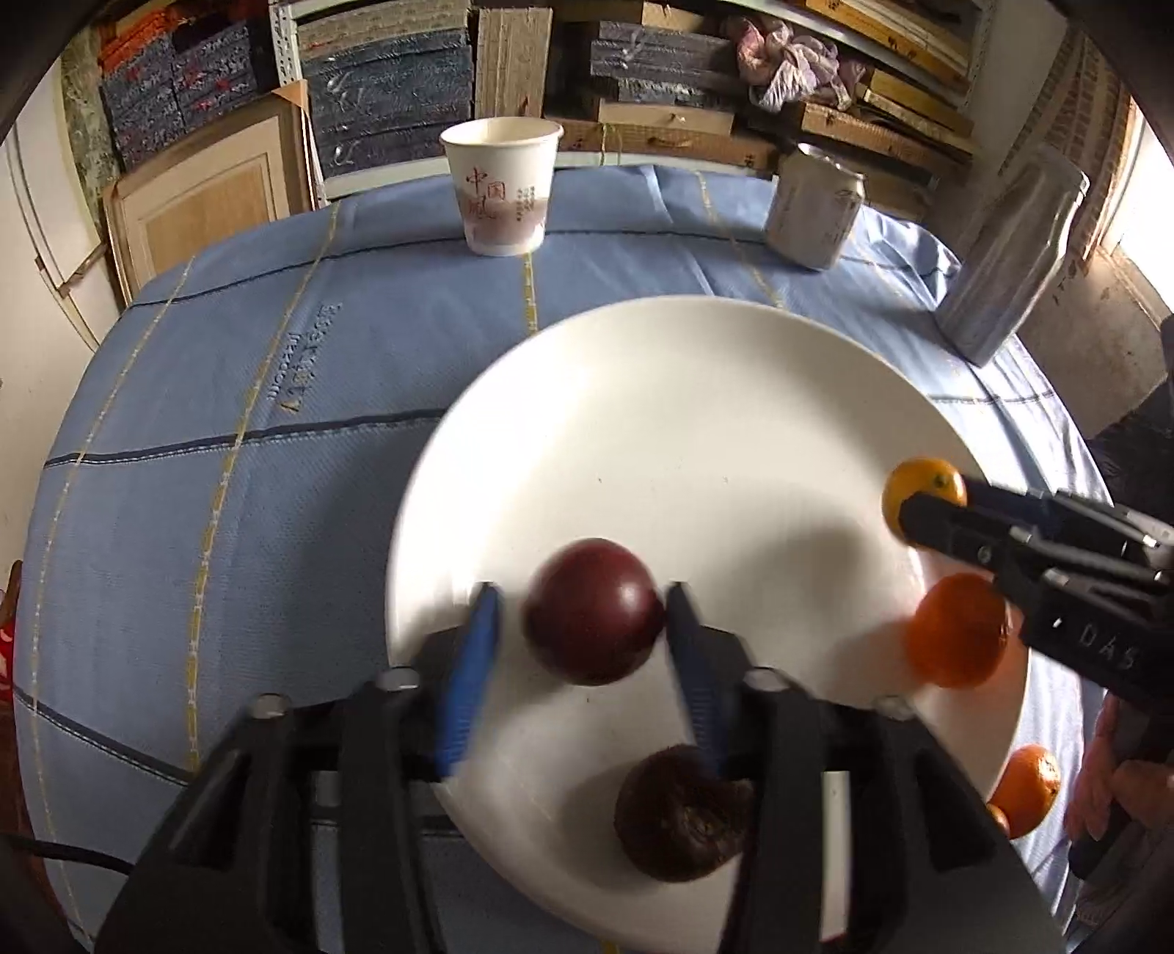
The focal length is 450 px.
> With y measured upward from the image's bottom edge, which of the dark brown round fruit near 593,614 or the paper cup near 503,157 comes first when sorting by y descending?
the paper cup
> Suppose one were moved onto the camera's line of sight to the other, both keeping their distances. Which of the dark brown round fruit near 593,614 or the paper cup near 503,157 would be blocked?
the paper cup
